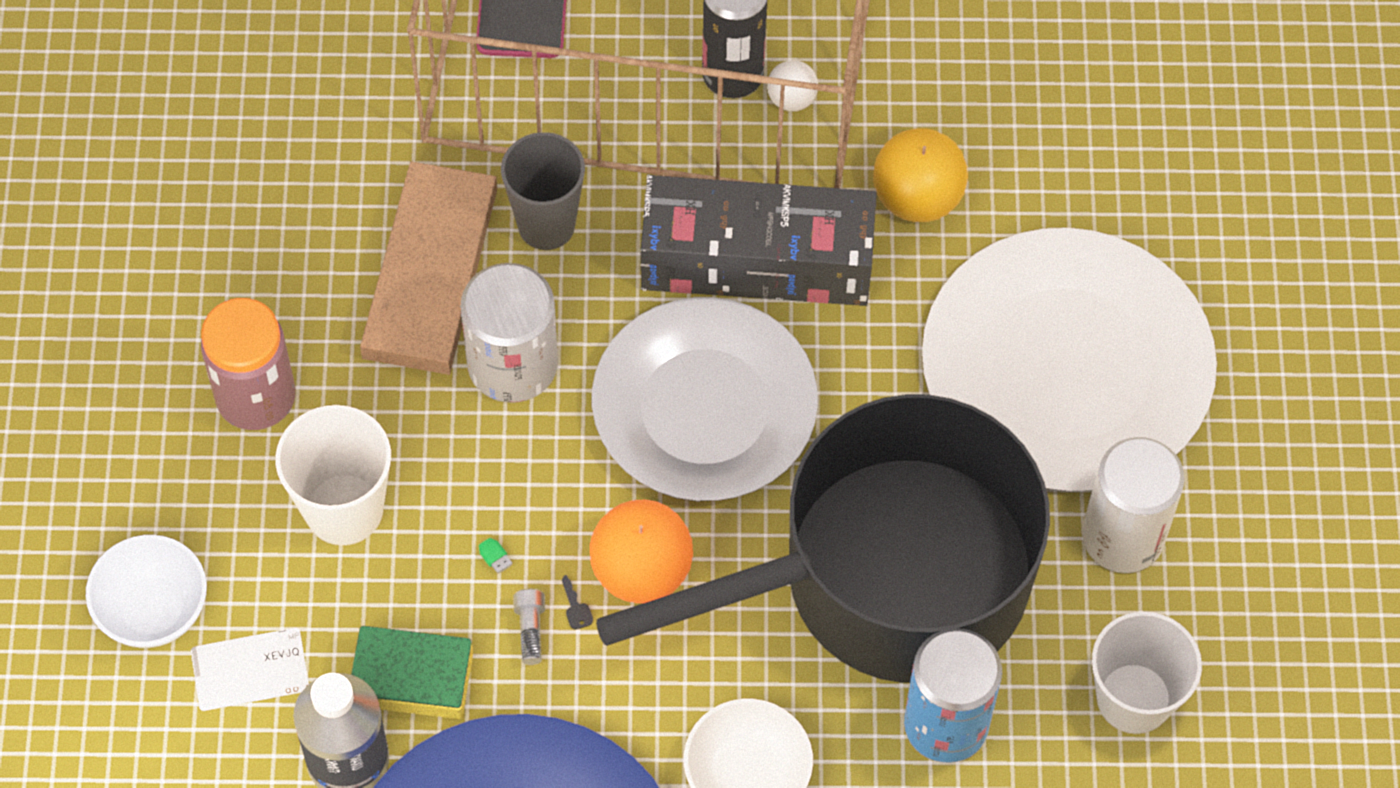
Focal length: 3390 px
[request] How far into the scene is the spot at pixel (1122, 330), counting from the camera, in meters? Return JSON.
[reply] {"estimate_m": 2.80}
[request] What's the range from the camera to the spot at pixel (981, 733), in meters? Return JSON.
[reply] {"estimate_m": 2.60}
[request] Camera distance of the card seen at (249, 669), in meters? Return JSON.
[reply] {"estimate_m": 2.66}
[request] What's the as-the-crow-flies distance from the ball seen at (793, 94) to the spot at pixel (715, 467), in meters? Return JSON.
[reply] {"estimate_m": 0.34}
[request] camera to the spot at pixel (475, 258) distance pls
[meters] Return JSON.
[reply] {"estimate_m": 2.80}
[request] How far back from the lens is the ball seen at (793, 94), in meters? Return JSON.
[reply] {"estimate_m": 2.86}
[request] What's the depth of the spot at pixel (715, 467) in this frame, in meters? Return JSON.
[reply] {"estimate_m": 2.73}
